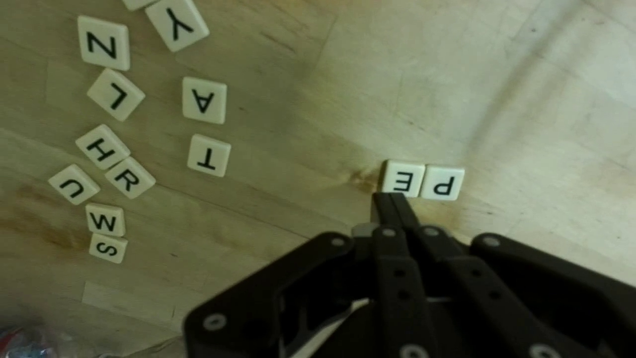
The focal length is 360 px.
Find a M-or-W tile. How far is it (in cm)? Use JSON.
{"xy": [105, 220], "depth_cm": 20.3}
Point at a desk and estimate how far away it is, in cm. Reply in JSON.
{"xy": [318, 105], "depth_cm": 16.8}
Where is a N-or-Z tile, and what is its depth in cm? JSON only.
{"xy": [105, 43], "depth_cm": 15.2}
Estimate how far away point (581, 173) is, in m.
0.181
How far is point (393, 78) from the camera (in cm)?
16.0
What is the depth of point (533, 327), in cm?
7.5
